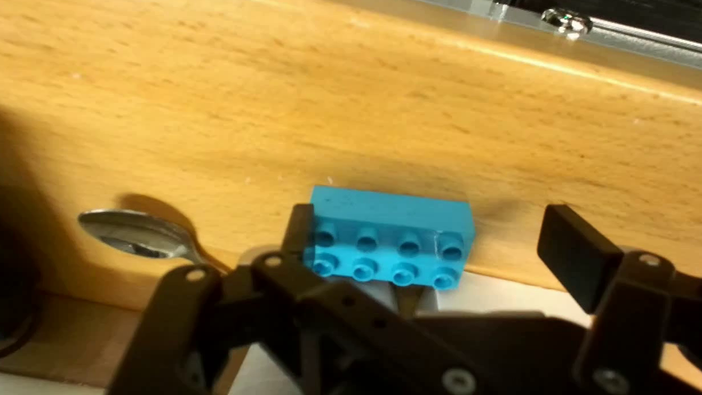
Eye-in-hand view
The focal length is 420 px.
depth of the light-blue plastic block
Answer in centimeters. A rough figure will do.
Looks like 15cm.
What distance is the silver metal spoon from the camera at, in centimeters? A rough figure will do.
Roughly 18cm from the viewpoint.
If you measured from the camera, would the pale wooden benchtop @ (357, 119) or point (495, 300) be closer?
The pale wooden benchtop @ (357, 119), I think.
